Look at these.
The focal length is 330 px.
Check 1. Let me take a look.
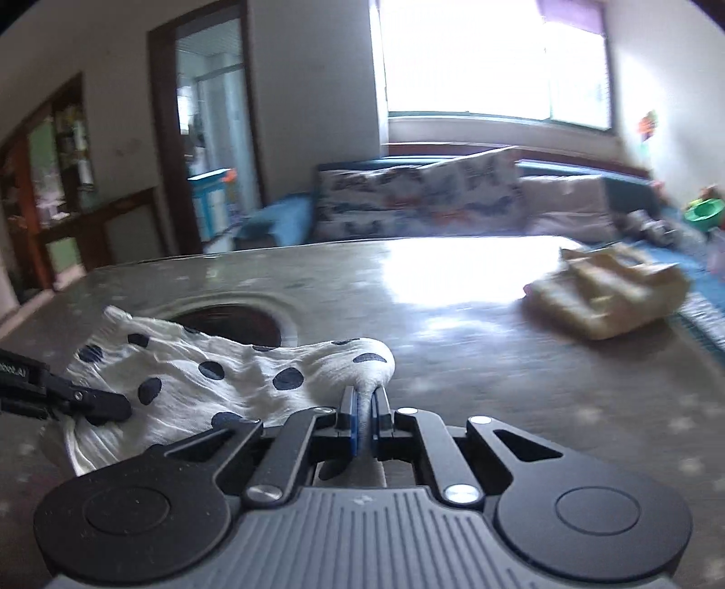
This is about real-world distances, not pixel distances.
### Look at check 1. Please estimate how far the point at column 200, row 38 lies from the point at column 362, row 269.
4.106 m

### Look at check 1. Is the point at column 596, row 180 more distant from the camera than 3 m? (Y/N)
N

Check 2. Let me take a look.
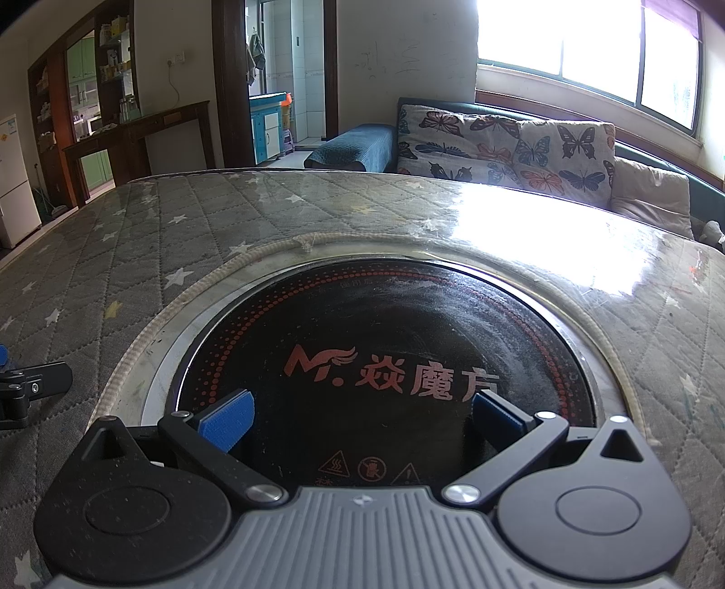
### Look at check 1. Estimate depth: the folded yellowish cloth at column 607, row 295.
0.319 m

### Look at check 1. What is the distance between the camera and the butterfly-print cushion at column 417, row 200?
1.734 m

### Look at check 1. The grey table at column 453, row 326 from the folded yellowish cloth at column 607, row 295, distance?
0.193 m

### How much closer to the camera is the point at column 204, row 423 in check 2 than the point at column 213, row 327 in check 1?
0.307 m

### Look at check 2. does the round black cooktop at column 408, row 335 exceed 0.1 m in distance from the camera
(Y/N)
Y

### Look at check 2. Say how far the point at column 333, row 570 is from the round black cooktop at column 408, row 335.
0.165 m

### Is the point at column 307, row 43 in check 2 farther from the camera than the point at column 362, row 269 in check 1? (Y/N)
Y

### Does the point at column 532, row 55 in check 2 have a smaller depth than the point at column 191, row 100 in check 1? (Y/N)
Y

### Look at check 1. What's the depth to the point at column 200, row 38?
2.599 m

